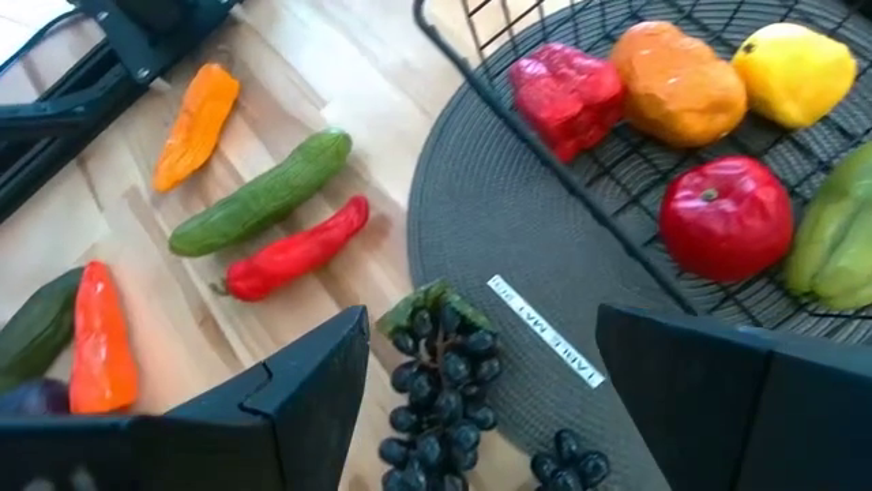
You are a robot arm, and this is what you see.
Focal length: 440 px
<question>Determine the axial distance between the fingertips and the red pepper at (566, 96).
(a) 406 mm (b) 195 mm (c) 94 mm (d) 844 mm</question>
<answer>b</answer>
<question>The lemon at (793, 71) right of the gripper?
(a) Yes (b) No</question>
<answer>a</answer>
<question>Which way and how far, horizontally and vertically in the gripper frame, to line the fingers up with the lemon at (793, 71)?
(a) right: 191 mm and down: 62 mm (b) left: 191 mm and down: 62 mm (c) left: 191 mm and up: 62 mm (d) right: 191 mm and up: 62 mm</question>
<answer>d</answer>
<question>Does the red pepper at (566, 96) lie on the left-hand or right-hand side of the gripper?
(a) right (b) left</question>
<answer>a</answer>
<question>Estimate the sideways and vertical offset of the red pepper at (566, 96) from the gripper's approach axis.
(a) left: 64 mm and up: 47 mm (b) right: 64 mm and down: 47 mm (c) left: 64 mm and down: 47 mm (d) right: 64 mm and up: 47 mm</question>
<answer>d</answer>
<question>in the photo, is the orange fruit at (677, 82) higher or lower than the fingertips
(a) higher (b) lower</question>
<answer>a</answer>
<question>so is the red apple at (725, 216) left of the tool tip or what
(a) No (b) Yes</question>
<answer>a</answer>
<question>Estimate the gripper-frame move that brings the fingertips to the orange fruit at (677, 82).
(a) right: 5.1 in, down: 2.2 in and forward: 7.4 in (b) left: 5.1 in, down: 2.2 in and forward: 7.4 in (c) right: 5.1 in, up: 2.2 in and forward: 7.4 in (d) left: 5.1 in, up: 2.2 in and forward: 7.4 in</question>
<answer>c</answer>
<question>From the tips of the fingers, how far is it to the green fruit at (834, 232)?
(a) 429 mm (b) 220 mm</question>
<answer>b</answer>
